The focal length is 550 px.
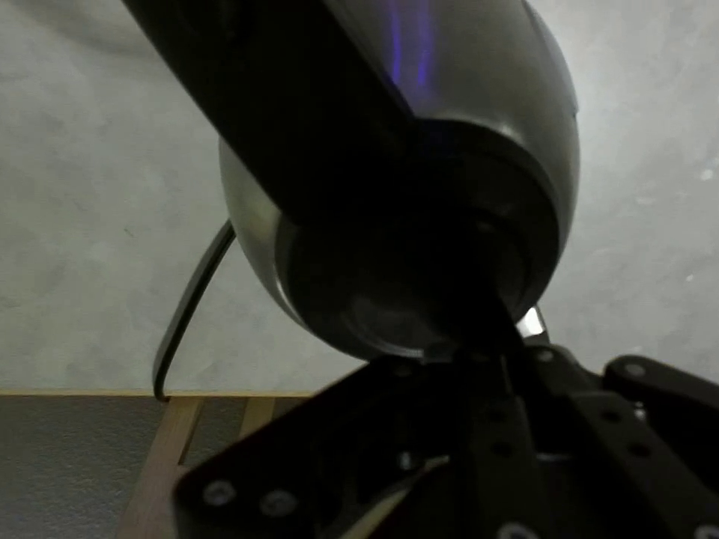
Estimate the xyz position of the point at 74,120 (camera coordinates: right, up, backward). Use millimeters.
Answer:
(-183, 96, -363)

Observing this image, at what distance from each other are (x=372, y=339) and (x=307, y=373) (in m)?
0.31

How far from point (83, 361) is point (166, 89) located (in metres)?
0.25

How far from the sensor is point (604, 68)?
338mm

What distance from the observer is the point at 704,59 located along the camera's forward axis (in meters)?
0.33

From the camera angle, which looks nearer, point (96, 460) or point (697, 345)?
point (697, 345)

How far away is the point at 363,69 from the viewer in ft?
0.41

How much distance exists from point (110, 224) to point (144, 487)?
0.22 metres

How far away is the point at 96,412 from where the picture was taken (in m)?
0.49

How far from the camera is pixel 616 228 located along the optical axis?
394 mm

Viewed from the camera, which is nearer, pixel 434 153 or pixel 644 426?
pixel 644 426

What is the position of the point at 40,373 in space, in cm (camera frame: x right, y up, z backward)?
(-26.9, -8.8, -47.6)

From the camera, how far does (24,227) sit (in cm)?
40.4

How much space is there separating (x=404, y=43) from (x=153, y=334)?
0.37 metres

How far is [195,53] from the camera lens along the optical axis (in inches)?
4.85

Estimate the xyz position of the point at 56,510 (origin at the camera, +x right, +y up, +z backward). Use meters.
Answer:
(-0.255, -0.203, -0.473)

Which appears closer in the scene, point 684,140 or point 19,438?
point 684,140

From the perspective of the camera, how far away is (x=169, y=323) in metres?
0.45

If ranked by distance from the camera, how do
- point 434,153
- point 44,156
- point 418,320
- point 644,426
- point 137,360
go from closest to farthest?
point 644,426 < point 434,153 < point 418,320 < point 44,156 < point 137,360

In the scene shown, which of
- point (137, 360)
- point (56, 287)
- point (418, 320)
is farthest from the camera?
point (137, 360)

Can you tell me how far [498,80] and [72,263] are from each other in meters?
0.37

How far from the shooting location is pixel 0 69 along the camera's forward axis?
0.35 meters

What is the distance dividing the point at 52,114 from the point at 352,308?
30.0 cm
